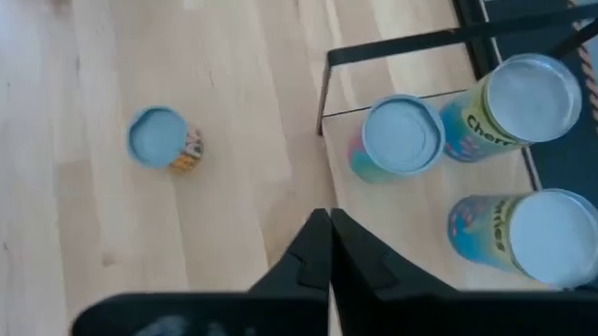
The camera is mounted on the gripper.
How far does the camera sit from point <589, 206> in mm?

225

i need the depth for point <349, 132>
(Unit: mm)

336

Which of the two, point <147, 131> or point <512, 120>, is further from the camera?

point <147, 131>

distance from point <512, 120> to point <349, 132> in mm?

146

Now find how far point <589, 206> is from point <127, 206>. (Unit: mm)

435

Let me know the depth of point <77, 287>. (Unit: mm)

361

